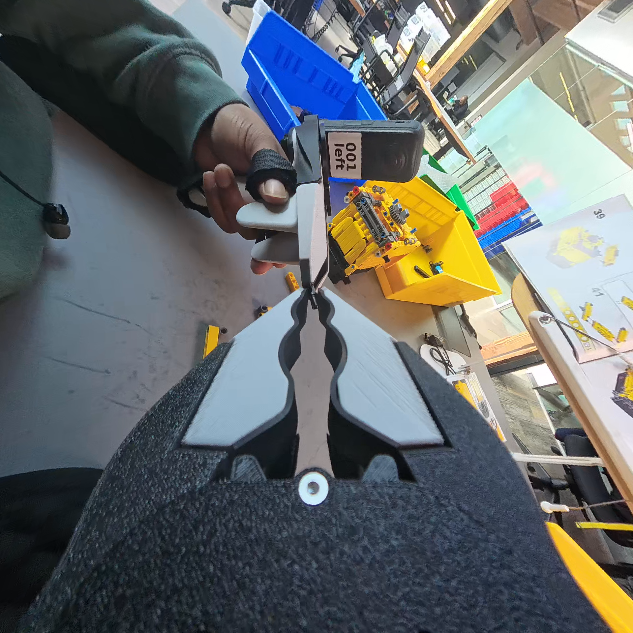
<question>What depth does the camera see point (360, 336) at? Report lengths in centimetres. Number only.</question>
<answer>9.9</answer>
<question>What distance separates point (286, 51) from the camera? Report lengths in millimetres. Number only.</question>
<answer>444</answer>
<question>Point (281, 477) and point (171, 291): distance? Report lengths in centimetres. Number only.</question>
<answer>17.2</answer>
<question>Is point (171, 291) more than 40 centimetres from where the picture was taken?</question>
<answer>No</answer>
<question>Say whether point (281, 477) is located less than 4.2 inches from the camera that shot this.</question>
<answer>No</answer>
